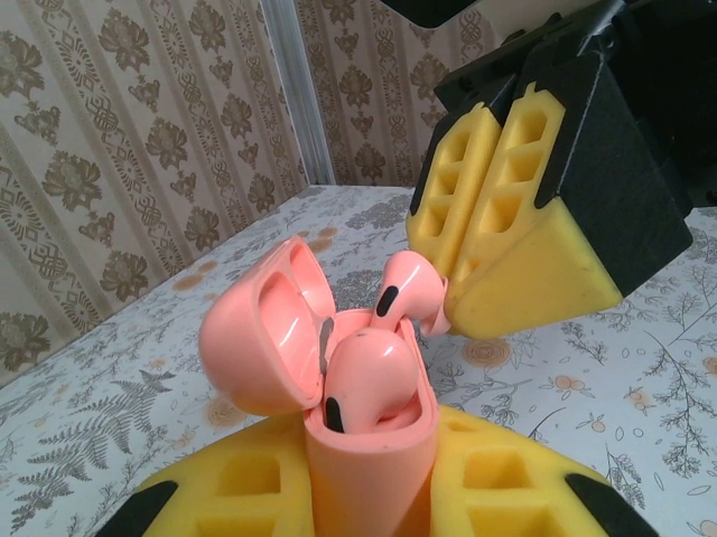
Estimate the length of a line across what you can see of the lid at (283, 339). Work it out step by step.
True span ≈ 2.2 cm
Endpoints: (233, 285), (322, 382)
Apparent span = √((322 − 233)² + (382 − 285)²) = 132 px
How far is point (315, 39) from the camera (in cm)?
75.6
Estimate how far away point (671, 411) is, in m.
0.286
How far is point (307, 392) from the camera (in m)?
0.069
